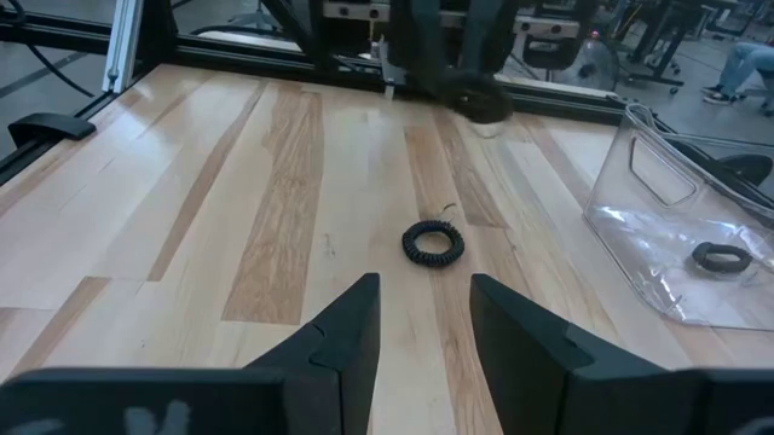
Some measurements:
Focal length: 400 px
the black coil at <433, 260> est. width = 5 cm.
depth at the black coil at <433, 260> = 29 cm.
